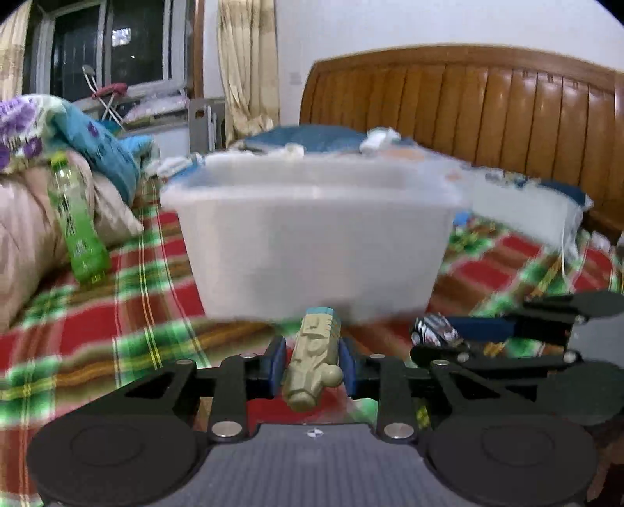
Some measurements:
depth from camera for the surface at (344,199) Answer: around 20.5 cm
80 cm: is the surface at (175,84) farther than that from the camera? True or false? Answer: true
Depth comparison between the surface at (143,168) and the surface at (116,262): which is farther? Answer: the surface at (143,168)
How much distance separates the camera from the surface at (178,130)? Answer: around 173.6 cm
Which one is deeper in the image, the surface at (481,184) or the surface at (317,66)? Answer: the surface at (317,66)
